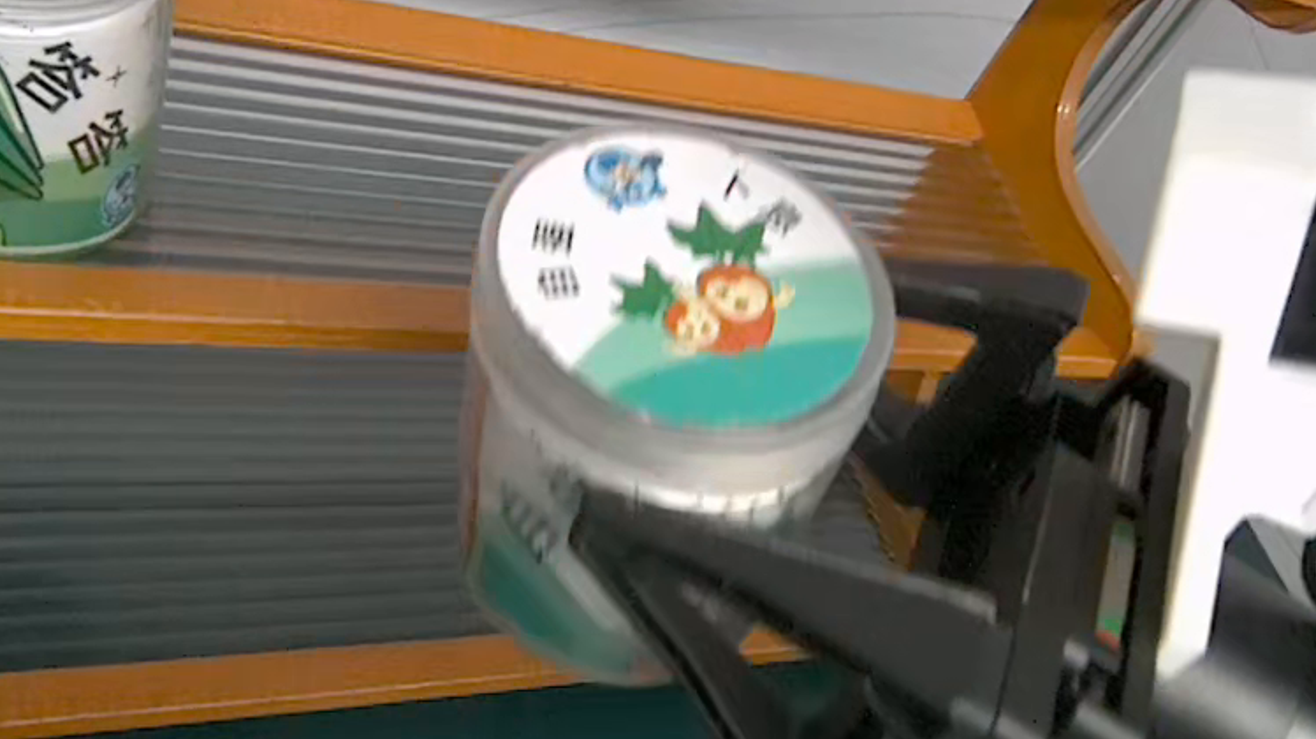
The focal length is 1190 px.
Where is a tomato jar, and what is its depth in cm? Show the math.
Position in the image: (679, 287)
Endpoints: (545, 654), (742, 152)
Apparent size = sqrt((742 - 545)^2 + (654 - 152)^2) = 539 px
Physical size ≈ 10.7 cm
Depth = focal length * physical size / apparent size = 1190 * 10.7 / 539 = 23.6 cm
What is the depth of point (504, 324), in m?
0.21
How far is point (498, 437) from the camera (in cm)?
22.9
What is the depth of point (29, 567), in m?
0.42
